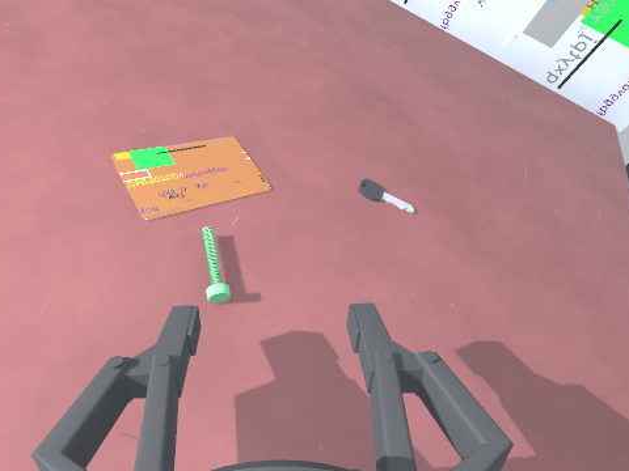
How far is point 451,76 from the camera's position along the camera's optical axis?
50.0 centimetres

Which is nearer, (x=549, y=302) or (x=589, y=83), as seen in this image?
(x=549, y=302)

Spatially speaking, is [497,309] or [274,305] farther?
[497,309]

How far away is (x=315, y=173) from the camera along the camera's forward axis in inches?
11.51

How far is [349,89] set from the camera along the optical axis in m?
0.39

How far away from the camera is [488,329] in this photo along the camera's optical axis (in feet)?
0.85

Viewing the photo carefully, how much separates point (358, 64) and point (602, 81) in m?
0.36

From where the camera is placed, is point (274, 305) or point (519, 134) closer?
point (274, 305)

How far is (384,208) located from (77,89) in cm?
22.5

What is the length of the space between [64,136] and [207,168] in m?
0.09

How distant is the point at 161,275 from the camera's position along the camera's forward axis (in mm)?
197

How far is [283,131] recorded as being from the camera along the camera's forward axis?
0.31 meters

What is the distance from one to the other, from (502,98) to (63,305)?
20.46 inches

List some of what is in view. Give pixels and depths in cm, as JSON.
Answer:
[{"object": "card", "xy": [188, 175], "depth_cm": 24.4}, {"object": "bolt", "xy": [216, 289], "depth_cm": 19.2}, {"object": "key", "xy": [379, 194], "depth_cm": 29.9}]

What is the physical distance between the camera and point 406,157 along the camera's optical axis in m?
0.35

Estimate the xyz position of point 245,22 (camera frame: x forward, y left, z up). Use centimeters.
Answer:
(40.1, 7.0, 21.3)

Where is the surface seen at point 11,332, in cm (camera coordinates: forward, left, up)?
(15.6, 12.5, -4.0)

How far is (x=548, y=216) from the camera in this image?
0.37m
